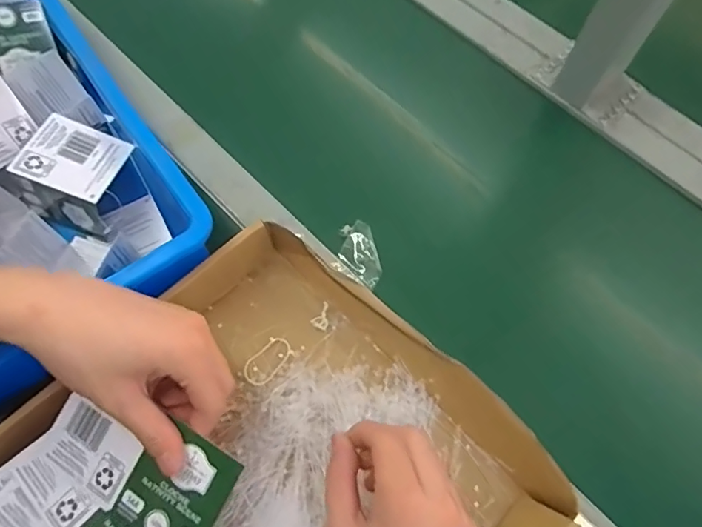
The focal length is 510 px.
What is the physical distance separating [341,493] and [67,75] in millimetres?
444

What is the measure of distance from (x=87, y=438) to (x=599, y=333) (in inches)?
21.99

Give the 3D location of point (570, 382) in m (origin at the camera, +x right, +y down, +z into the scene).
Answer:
(0.282, 0.152, 0.647)

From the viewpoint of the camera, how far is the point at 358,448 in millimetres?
331

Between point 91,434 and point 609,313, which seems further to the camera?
point 609,313

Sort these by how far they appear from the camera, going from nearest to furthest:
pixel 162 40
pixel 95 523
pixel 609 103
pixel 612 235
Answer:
pixel 95 523
pixel 609 103
pixel 612 235
pixel 162 40

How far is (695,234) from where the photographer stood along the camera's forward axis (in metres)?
0.53

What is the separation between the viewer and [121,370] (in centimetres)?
28.9

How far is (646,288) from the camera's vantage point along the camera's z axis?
58.2 cm

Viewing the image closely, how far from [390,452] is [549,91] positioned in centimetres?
42.9

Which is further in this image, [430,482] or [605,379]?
[605,379]

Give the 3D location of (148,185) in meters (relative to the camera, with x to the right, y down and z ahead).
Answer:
(-0.176, -0.068, 0.442)

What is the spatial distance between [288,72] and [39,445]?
192.3cm

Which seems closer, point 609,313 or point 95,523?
point 95,523

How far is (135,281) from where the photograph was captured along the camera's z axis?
1.154 feet

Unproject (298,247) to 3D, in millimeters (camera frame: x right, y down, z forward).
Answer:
(-43, -13, 414)

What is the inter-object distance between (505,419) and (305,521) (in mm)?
154

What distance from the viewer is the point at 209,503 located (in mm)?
307

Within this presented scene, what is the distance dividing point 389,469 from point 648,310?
1.458 feet

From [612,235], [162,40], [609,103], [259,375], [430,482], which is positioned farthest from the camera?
[162,40]

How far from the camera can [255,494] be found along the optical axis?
0.35m

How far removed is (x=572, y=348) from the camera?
648 millimetres

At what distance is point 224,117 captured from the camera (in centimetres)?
220.5
